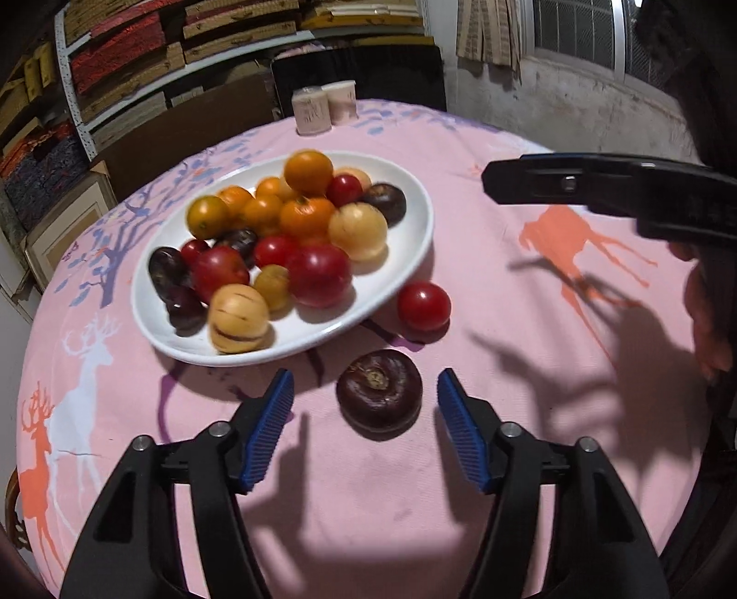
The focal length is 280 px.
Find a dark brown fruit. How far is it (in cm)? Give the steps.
Position in the image: (380, 390)
Edge pixels: (339, 404), (421, 380)
Size in the image = sqrt((421 - 339)^2 + (404 - 380)^2) = 85 px
Actual size: about 4.0 cm
Depth = focal length * actual size / size in the image = 280 * 4.0 / 85 = 13.2 cm
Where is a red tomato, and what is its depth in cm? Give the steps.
Position in the image: (423, 304)
Edge pixels: (397, 306), (451, 306)
Size in the image = 451 - 397 = 54 px
Actual size: about 3.0 cm
Depth = focal length * actual size / size in the image = 280 * 3.0 / 54 = 15.6 cm
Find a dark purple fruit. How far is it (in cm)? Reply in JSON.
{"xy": [387, 198], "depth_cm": 21.2}
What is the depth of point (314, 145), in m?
0.410
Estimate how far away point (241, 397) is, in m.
0.150
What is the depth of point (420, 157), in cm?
32.8
